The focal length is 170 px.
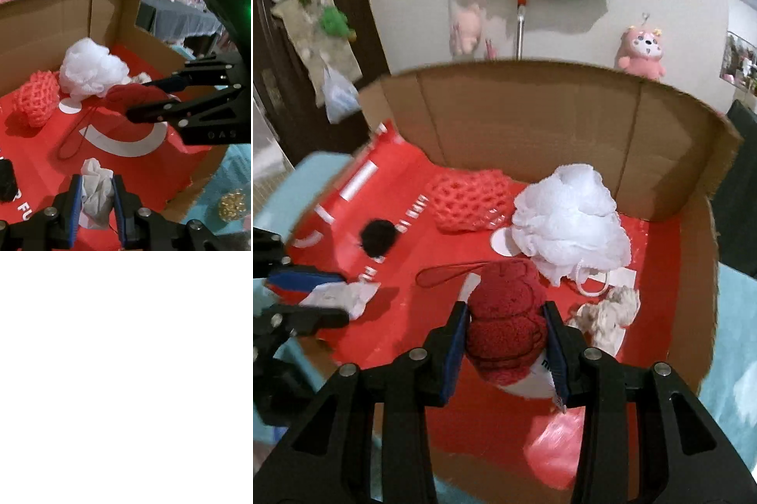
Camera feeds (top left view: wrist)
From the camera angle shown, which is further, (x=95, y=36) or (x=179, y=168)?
(x=95, y=36)

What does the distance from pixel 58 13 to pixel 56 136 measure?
166 mm

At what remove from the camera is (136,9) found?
0.786 feet

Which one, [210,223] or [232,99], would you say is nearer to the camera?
[232,99]

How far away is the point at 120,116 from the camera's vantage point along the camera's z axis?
235mm

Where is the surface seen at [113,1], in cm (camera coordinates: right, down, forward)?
(-1.0, -20.2, 22.6)

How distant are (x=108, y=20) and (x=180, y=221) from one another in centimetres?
29.9

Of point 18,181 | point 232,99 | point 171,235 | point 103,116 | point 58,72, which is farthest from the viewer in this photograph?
point 58,72

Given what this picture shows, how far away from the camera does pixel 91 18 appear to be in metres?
0.225

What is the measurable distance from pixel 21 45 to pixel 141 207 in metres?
0.227

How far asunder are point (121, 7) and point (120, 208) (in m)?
0.298

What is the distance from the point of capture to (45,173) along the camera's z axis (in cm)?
16.4

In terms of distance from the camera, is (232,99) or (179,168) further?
(179,168)

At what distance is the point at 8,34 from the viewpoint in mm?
152

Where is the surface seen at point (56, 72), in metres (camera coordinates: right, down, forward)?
(-0.111, -0.089, 0.254)

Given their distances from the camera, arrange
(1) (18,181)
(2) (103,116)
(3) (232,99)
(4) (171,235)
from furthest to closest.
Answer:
(2) (103,116)
(1) (18,181)
(3) (232,99)
(4) (171,235)

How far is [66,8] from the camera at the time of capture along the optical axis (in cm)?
18.4

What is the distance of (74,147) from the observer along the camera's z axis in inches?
7.47

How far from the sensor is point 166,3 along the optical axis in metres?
0.740

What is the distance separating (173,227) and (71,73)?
0.642 ft

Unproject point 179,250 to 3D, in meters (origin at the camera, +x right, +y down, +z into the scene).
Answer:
(0.029, 0.059, 0.064)

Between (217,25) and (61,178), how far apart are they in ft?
5.443

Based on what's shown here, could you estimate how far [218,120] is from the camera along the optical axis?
0.097 m
